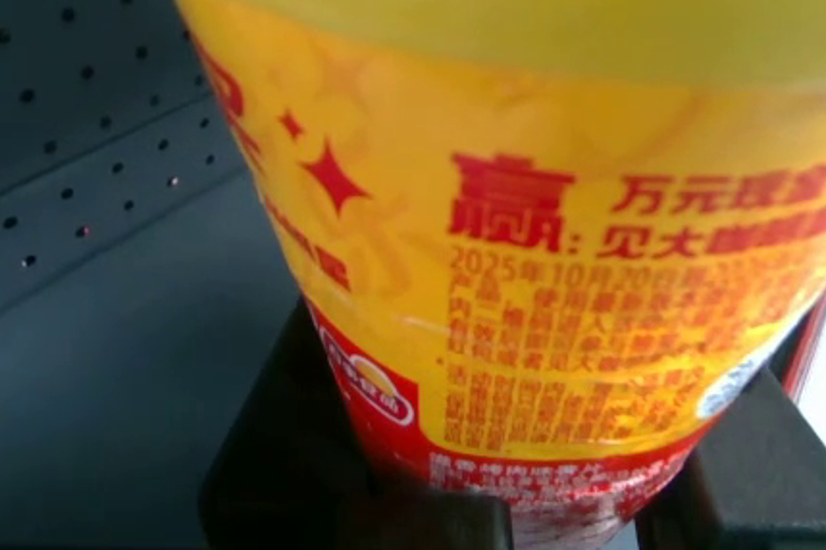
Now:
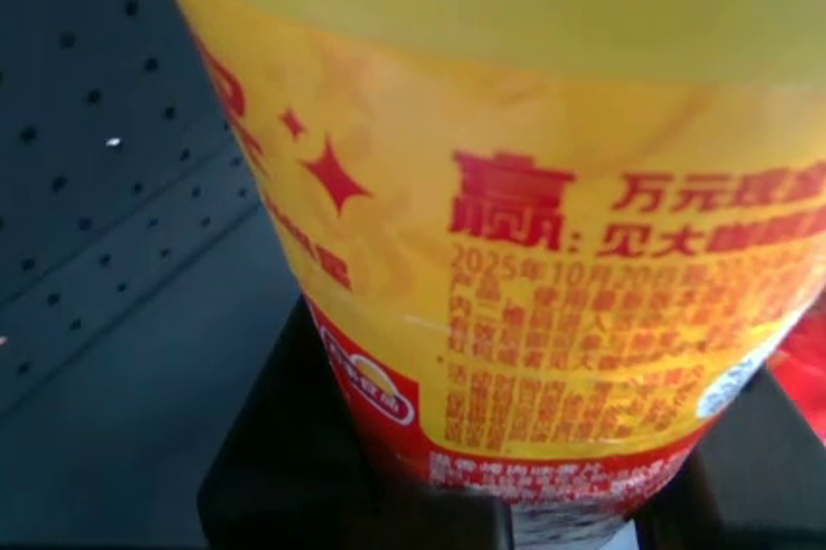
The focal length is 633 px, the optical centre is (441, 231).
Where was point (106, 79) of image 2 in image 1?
[83, 0]
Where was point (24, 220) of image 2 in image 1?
out of view
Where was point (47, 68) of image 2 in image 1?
out of view
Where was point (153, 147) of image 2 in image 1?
[123, 84]
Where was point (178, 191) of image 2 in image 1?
[145, 139]
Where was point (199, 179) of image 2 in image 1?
[167, 132]
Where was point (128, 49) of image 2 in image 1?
out of view
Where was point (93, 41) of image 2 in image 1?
out of view
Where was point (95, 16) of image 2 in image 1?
out of view
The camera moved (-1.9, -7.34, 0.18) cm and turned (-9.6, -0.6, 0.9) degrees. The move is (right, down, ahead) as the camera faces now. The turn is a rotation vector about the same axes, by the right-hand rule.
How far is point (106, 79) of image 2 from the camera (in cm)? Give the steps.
Match in image 1: (83, 0)
Lens distortion: small
Corrected for the turn = (83, 0) rotated by (9.6, 0.6, -0.9) degrees = (59, -121)
Disparity in y = -121 - 79 = -200 px
Pixels from centre = -121 - 231 = -352 px
Depth = (focal length * move down - pixels from centre * move ahead) / disparity = (633 * (-7.34) - (-352) * 0.18) / (-200) = (-4646.22 - (-63.36)) / (-200) = -4582.86 / (-200) = 22.9 cm
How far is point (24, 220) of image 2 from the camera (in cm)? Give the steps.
Match in image 1: out of view, so can't triangulate
Estimated depth: about 23.0 cm
